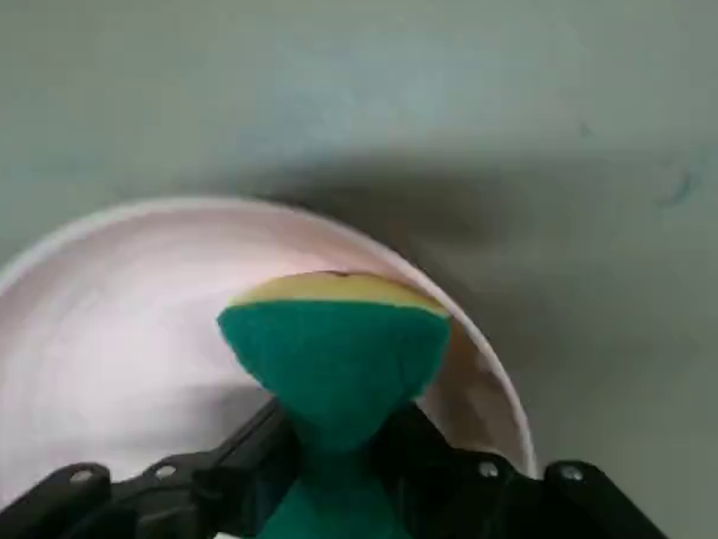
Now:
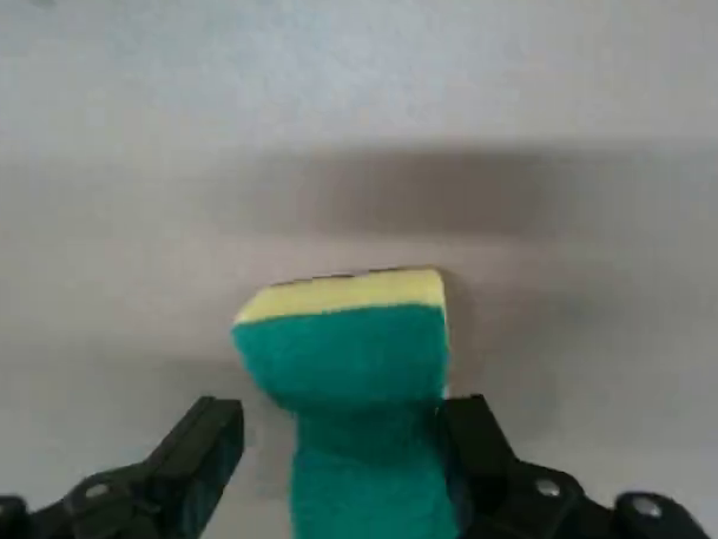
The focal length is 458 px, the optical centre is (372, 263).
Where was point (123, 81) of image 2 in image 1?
out of view
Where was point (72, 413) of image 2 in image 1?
out of view
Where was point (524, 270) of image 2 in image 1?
out of view
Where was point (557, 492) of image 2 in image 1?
on the gripper
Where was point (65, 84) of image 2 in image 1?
out of view
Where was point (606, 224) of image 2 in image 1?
out of view
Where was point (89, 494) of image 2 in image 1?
on the gripper
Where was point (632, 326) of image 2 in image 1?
out of view
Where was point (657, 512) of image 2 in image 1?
on the gripper
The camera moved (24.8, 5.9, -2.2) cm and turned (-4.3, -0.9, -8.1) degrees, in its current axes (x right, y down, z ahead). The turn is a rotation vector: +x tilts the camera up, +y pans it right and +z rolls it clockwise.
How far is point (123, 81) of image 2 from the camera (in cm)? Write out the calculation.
Match in image 1: out of view, so can't triangulate
Estimated depth: about 15.7 cm
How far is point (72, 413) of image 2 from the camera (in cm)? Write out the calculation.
Match in image 1: out of view, so can't triangulate
Estimated depth: about 20.2 cm
